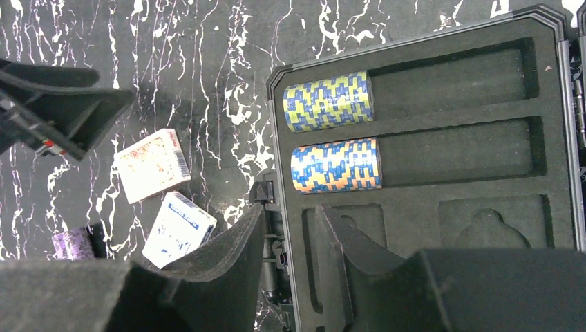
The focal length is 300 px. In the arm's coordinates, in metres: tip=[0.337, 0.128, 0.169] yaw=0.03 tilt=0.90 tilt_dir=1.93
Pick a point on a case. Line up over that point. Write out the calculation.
Case: at (477, 126)
Where the gripper would land: (333, 189)
Offset right in the image ≈ 0.102 m
Offset up in the image ≈ 0.048 m
Image right, in the arm's axes = (cos(yaw), sin(yaw)) = (cos(0.03), sin(0.03)) = (1.000, 0.030)
Image up, in the arm's axes = (-sin(yaw), cos(yaw)) = (-0.030, 1.000)
Move = offset right * image right + offset up * image up = 0.102 * (1.000, 0.030) + 0.048 * (-0.030, 1.000) = (0.101, 0.051) m
New position = tip + move = (0.337, 0.128) + (0.101, 0.051) = (0.438, 0.179) m
Length of the move = sqrt(0.101^2 + 0.051^2) = 0.113 m
Lined up before moving (within 0.02 m)? 0.113 >= 0.02, so no
